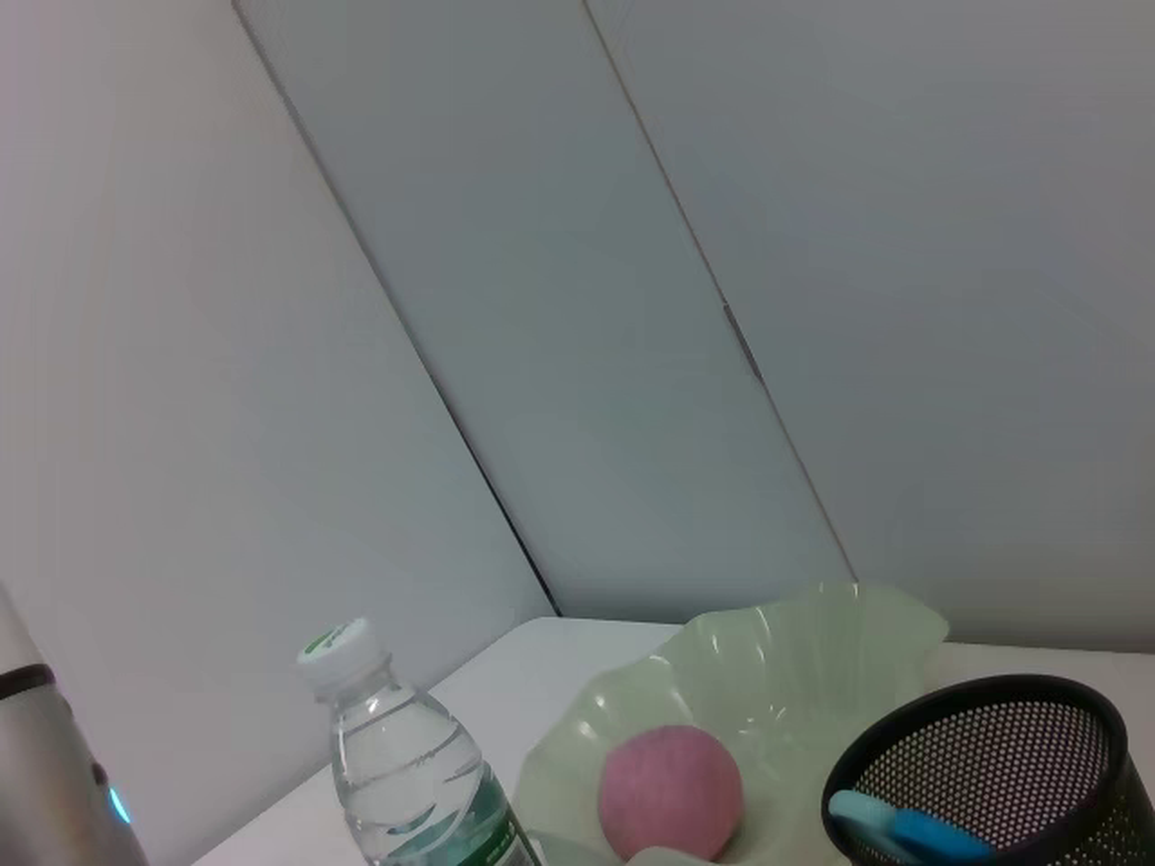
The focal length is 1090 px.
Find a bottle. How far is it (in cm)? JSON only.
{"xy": [419, 792], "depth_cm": 43.1}
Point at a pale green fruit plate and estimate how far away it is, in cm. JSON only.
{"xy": [787, 677], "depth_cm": 58.1}
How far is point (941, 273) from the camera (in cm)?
48.7
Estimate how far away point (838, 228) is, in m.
0.519
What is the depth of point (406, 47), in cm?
72.3
